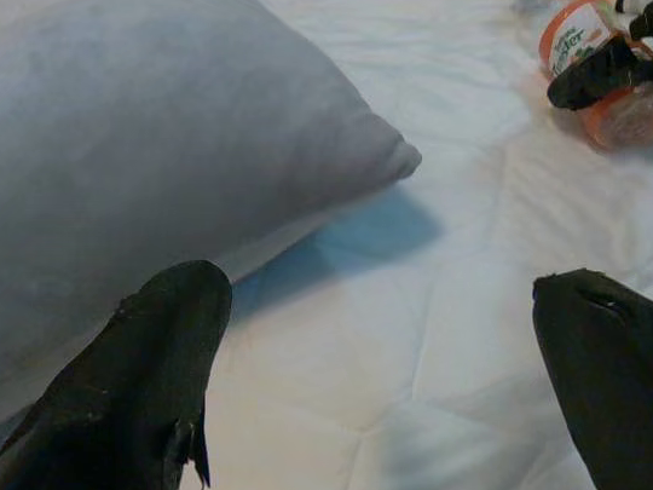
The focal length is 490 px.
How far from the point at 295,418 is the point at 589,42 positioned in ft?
1.041

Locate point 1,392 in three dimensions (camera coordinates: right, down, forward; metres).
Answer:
(-0.166, 0.076, 0.259)

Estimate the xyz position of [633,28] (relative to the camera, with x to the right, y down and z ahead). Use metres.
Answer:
(0.187, -0.132, 0.302)

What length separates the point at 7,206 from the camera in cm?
23.3

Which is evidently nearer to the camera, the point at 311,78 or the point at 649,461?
the point at 649,461

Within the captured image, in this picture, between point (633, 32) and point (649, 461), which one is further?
point (633, 32)

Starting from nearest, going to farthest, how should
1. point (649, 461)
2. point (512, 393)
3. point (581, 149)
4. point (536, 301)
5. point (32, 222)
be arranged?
point (649, 461) < point (536, 301) < point (32, 222) < point (512, 393) < point (581, 149)

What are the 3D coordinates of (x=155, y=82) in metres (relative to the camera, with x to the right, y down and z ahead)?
(-0.082, -0.078, 0.242)

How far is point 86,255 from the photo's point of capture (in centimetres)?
23.7

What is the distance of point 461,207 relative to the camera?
347 millimetres

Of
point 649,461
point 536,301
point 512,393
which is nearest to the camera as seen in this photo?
point 649,461

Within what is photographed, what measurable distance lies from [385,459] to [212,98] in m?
0.217

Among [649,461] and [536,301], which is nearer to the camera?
[649,461]

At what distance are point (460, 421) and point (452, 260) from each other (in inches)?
3.98

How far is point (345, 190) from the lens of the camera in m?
0.254

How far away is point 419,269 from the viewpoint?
0.328 m

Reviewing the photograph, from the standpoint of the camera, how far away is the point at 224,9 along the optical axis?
27.5 centimetres

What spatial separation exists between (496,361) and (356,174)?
0.142 m

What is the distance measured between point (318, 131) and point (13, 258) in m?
0.156

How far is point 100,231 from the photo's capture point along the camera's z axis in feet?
0.775

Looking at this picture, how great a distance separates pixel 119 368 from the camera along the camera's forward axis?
65mm

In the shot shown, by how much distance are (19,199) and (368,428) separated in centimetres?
21.7

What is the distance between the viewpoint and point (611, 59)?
30.1cm
